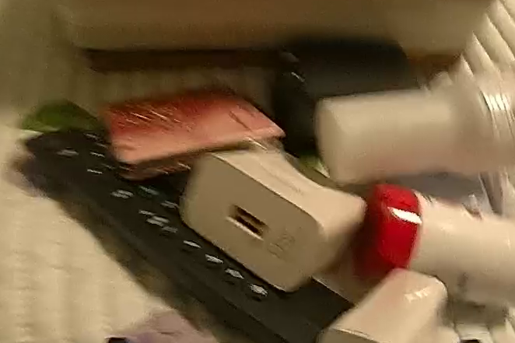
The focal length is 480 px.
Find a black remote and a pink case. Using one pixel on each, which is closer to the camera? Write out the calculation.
Black remote: pixel (187, 239), depth ≈ 16.0 cm
Pink case: pixel (187, 135), depth ≈ 18.6 cm
Compare the depths: 16.0 < 18.6
Closer: black remote
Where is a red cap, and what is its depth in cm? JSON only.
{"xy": [393, 229], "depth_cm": 16.2}
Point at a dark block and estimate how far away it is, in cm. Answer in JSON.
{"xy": [338, 80], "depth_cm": 20.2}
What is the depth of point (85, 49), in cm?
21.9
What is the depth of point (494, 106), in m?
0.172
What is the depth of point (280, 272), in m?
0.154
